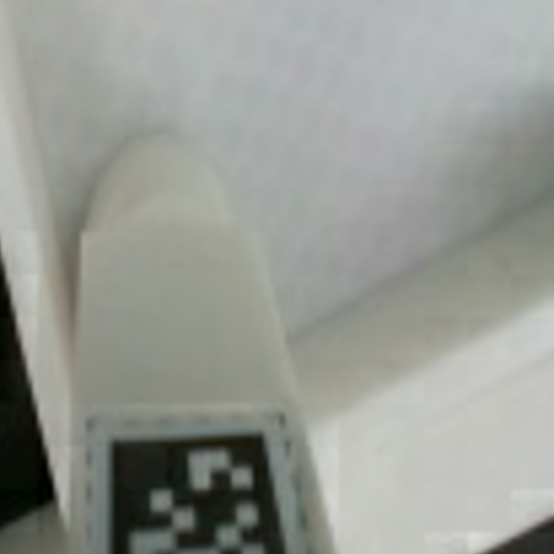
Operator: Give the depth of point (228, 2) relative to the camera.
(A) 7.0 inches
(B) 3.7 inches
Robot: A
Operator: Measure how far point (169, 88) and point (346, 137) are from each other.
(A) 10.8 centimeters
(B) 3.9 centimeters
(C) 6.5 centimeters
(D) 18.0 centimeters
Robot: B
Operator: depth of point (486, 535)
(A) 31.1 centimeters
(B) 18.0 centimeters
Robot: B
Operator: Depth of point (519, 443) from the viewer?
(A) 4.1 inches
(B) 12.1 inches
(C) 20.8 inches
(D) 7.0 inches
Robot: D
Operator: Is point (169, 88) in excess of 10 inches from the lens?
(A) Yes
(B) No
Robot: B
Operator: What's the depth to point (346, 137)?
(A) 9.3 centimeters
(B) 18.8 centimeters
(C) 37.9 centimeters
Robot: B
